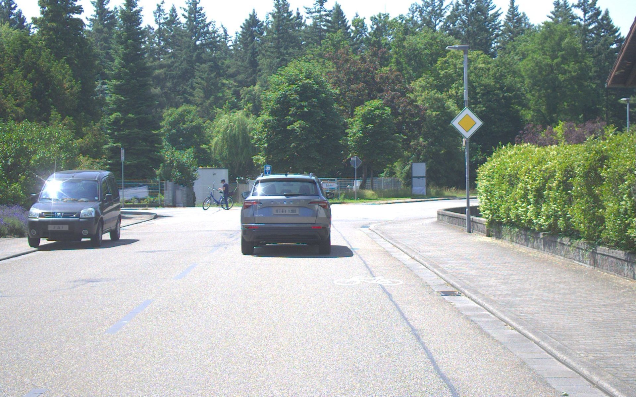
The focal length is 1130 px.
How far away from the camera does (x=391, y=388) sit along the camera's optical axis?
825 cm

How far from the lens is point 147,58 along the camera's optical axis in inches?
2863

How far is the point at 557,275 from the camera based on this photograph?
1675 cm

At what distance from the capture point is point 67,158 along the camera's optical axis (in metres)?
34.5

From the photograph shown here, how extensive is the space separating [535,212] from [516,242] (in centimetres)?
302

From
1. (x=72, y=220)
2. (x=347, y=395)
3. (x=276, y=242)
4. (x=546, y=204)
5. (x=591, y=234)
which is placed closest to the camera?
(x=347, y=395)

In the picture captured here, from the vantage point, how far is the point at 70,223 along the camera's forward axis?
25.3m

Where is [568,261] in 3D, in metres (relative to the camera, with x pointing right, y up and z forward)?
(4.25, -1.12, 19.12)

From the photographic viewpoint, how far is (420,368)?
29.9 ft

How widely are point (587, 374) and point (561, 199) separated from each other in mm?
10491

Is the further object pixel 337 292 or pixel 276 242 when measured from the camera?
pixel 276 242

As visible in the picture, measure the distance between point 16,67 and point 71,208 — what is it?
73.5 feet

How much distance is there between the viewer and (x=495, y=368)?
918 cm

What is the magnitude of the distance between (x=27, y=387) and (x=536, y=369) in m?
4.00

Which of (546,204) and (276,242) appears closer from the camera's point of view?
(546,204)

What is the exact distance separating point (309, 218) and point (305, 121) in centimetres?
5428

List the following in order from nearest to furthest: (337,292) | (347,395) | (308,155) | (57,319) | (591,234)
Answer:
(347,395)
(57,319)
(337,292)
(591,234)
(308,155)

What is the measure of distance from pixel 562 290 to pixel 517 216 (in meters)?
8.47

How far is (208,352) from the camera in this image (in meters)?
9.97

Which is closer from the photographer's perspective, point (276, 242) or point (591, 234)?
point (591, 234)

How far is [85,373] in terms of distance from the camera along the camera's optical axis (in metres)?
8.84

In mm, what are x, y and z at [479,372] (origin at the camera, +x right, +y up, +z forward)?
(1294, -1394, 8957)

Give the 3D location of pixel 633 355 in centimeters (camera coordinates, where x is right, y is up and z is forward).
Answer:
(268, -135, 957)
